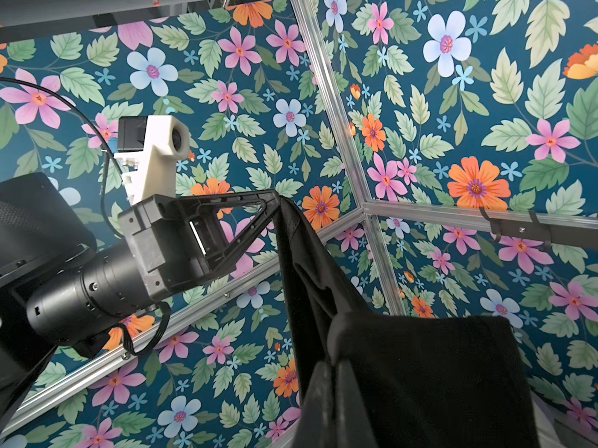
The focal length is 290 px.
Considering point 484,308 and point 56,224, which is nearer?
point 56,224

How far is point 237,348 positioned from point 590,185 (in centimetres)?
75.9

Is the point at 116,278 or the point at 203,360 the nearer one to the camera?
the point at 116,278

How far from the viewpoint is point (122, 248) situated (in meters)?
0.239

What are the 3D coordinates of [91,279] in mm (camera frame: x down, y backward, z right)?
(39, -238, -155)

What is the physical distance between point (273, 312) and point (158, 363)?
26.9cm

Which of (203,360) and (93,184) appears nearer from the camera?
(93,184)

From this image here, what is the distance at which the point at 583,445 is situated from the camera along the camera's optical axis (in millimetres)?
467

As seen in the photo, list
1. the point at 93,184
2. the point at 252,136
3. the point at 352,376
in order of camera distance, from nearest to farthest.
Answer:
the point at 352,376 → the point at 93,184 → the point at 252,136

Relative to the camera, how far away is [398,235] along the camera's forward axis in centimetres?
77.0

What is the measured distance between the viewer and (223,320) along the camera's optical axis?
72.8cm

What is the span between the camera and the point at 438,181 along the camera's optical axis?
1.866ft

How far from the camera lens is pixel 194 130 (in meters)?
0.653

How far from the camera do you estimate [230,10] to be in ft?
2.144

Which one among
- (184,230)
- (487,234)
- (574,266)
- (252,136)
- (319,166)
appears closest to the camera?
(184,230)

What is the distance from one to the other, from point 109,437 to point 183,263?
65.5 centimetres

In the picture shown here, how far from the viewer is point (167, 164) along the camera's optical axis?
0.868ft

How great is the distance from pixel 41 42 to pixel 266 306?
0.659 m

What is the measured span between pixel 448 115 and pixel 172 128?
451mm

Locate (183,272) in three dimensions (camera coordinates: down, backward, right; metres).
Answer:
(0.033, -0.225, -0.084)

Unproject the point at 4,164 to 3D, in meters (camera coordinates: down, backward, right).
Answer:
(-0.096, -0.546, -0.496)

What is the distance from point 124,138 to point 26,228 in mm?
88

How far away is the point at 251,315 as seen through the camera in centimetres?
75.5
